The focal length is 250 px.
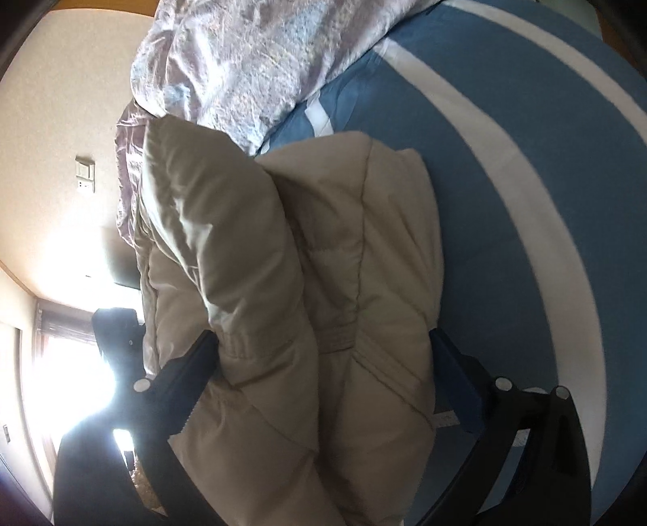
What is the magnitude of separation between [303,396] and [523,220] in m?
0.137

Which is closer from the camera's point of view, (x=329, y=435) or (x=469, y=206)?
(x=329, y=435)

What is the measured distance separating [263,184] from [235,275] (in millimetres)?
41

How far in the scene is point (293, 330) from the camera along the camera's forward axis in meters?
0.101

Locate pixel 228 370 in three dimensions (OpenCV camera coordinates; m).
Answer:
(-0.040, 0.045, 0.093)

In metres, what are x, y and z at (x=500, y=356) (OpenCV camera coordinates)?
(0.088, 0.045, 0.093)

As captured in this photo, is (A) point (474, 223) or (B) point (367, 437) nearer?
(B) point (367, 437)

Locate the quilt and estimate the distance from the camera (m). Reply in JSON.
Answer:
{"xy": [251, 60], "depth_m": 0.232}

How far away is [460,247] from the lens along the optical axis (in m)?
0.123

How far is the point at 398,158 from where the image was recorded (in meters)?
0.126

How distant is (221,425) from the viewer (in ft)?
0.268

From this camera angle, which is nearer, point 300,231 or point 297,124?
point 300,231

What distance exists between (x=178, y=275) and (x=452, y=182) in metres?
0.177

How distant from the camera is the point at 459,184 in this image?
0.424 ft

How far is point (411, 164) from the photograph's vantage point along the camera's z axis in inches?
5.31

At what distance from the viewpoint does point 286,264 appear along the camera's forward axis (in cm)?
10.0

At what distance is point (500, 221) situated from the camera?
0.107 metres

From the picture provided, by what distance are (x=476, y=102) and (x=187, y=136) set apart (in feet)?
0.596
